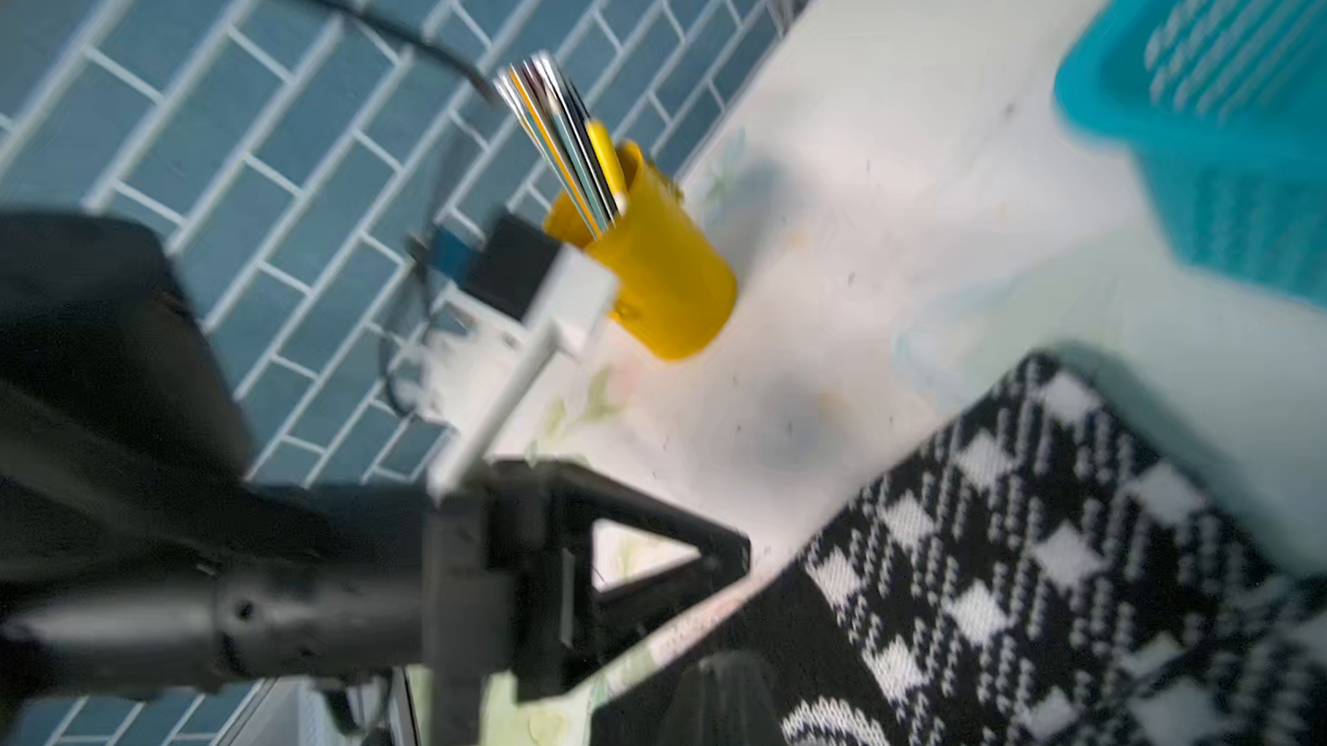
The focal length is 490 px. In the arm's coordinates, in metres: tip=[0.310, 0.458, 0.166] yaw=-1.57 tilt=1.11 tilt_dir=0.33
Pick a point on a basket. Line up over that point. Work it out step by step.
Basket: at (1254, 137)
Going straight down, the gripper lands at: (895, 699)
Error right in the picture: about 0.142 m
Error up in the picture: about 0.124 m
Picture right, in the arm's axes = (cos(yaw), sin(yaw)) = (cos(-1.57), sin(-1.57)) = (0.001, -1.000)
Picture up, in the arm's axes = (-sin(yaw), cos(yaw)) = (1.000, 0.001)
Move = error right * picture right + error up * picture up = 0.142 * (0.001, -1.000) + 0.124 * (1.000, 0.001) = (0.124, -0.142) m
New position = tip + move = (0.310, 0.458) + (0.124, -0.142) = (0.434, 0.316) m
Distance to move = sqrt(0.124^2 + (-0.142)^2) = 0.189 m
Already lined up (within 0.02 m)? 0.189 >= 0.02, so no
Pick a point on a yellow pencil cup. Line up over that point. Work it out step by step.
Yellow pencil cup: at (663, 282)
Going straight down, the gripper lands at: (895, 699)
Error right in the picture: about -0.097 m
Error up in the picture: about 0.222 m
Picture right, in the arm's axes = (cos(yaw), sin(yaw)) = (cos(-1.57), sin(-1.57)) = (0.001, -1.000)
Picture up, in the arm's axes = (-sin(yaw), cos(yaw)) = (1.000, 0.001)
Move = error right * picture right + error up * picture up = -0.097 * (0.001, -1.000) + 0.222 * (1.000, 0.001) = (0.222, 0.097) m
New position = tip + move = (0.310, 0.458) + (0.222, 0.097) = (0.532, 0.555) m
Distance to move = sqrt(0.222^2 + 0.097^2) = 0.242 m
Already lined up (within 0.02 m)? 0.242 >= 0.02, so no
